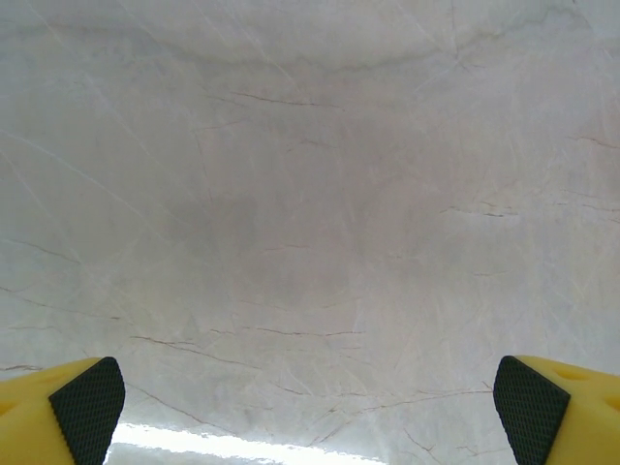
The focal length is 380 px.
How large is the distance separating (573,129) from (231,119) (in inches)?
6.29

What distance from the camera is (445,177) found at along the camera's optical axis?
0.164m

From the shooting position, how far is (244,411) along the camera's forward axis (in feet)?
0.481

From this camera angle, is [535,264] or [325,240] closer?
[325,240]

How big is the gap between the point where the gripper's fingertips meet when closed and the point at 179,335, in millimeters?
67

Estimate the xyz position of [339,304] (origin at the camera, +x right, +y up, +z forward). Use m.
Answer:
(0.014, -0.029, 0.155)

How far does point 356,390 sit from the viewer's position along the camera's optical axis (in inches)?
6.18

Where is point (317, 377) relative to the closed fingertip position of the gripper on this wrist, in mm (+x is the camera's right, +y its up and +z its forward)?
(4, -23, 60)

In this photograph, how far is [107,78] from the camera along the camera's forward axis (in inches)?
5.26

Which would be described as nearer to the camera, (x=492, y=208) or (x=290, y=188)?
(x=290, y=188)

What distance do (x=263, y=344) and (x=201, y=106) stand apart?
0.093 metres

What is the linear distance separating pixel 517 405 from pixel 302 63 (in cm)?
13.3

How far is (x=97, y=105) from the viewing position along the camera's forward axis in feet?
0.437

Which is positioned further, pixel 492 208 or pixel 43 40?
pixel 492 208

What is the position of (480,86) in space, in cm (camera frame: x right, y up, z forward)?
(7.8, 6.5, 16.7)

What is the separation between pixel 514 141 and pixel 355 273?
97mm

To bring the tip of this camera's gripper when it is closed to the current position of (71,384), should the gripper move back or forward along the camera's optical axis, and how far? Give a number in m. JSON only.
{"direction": "back", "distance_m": 0.017}

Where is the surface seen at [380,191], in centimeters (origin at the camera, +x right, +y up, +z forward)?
(3.1, 1.8, 15.8)

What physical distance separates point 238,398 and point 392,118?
0.128 m

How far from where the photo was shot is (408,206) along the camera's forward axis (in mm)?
161

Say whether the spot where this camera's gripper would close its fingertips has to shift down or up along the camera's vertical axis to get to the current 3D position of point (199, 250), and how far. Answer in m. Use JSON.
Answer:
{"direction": "up", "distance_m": 0.029}

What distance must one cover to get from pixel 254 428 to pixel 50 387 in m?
0.092

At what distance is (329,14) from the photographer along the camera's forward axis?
152 mm

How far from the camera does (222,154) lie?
0.470 ft

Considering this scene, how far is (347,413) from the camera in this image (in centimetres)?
15.6
